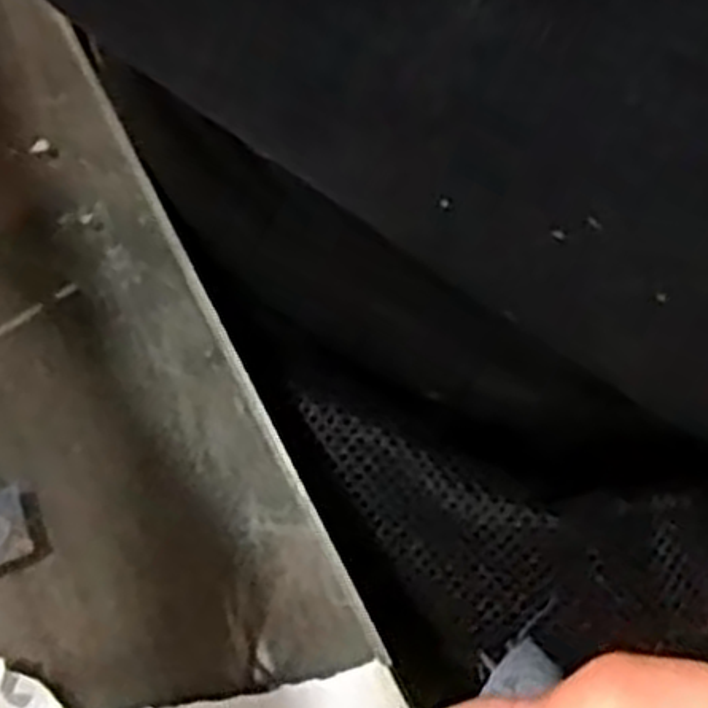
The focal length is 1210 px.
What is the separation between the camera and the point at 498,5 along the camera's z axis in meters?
0.203

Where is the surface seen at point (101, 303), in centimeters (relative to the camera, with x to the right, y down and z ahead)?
(-7.2, -1.4, 34.4)

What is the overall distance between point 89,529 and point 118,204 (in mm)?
96

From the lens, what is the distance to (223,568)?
0.317 meters

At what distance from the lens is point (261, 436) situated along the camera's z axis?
0.330m

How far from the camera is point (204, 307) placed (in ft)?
1.133

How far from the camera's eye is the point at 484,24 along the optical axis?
206mm

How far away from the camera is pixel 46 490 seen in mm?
325

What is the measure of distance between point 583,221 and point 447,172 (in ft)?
0.093

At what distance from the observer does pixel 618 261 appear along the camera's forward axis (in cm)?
21.6

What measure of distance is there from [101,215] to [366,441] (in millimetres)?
104

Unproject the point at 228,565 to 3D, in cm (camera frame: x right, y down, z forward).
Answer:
(-3.3, 5.6, 31.7)

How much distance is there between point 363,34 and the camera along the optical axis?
0.219 meters

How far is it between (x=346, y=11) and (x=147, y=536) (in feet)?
0.527

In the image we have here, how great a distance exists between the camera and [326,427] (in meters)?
0.371

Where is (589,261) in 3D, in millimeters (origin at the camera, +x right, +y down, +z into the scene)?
(43, -17, 220)

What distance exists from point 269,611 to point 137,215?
0.122m
